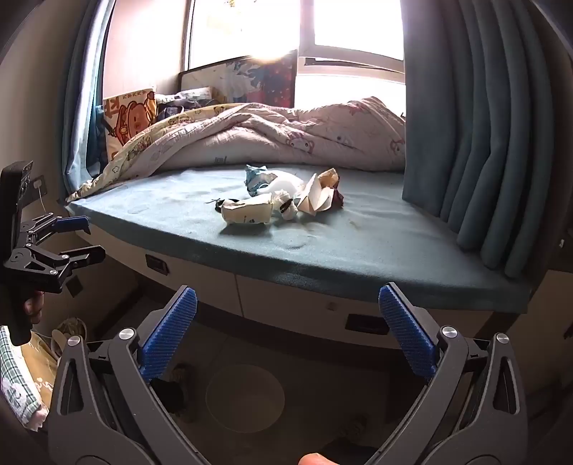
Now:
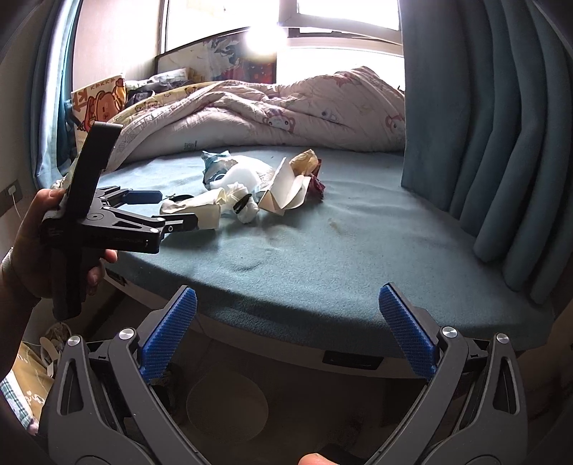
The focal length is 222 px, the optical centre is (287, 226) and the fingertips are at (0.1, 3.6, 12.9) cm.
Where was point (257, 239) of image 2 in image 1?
[299, 230]
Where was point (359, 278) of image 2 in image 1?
[373, 253]
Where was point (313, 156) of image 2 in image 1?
[335, 173]
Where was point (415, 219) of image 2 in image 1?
[413, 221]
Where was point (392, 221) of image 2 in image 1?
[395, 222]
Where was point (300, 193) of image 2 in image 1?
[328, 200]
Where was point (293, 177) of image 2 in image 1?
[321, 188]
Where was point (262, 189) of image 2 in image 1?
[298, 196]
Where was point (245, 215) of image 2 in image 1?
[288, 214]
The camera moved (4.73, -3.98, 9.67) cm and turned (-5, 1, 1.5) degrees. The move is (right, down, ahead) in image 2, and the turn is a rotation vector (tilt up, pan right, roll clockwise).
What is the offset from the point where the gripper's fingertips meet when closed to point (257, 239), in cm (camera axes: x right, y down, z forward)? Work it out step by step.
Match in image 1: (299, 230)
Lens distortion: small
With the camera's turn undone = (299, 230) rotated by (5, -1, -1.5) degrees = (295, 210)
Parallax in x = 295 - 257 = 38 px
Pixels from centre = 295 - 287 = 8 px
Depth = (focal length * move right - pixels from centre * move ahead) / parallax = (222 * 4.73 - 8 * 9.67) / 38 = (1050.06 - 77.36) / 38 = 972.7 / 38 = 25.6 cm
Right of the camera = (x - centre x) * depth / focal length = (257 - 287) * 25.6 / 222 = -3.5 cm
Down from the camera = (y - centre y) * depth / focal length = (239 - 226) * 25.6 / 222 = 1.5 cm
Offset = (right, down, depth) - fingertips = (-3.5, 1.5, 25.6) - (0.1, 3.6, 12.9) = (-3.6, -2.1, 12.7) cm
Would closing now pinch that exact spot? no
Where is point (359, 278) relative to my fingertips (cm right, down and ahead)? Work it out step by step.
Match in image 1: (373, 253)
Lens distortion: small
With the camera's turn undone = (373, 253) rotated by (5, -1, -1.5) degrees = (368, 231)
Parallax in y = 231 - 278 = -47 px
Pixels from centre = 231 - 226 = 5 px
Depth = (focal length * move down - pixels from centre * move ahead) / parallax = (222 * (-3.98) - 5 * 9.67) / (-47) = (-883.56 - 48.35) / (-47) = -931.91 / (-47) = 19.8 cm
Right of the camera: about 6.7 cm
Down from the camera: about 4.9 cm
Offset = (right, down, depth) - fingertips = (6.7, 4.9, 19.8) - (0.1, 3.6, 12.9) = (6.6, 1.3, 6.9) cm
Would closing now pinch that exact spot? no
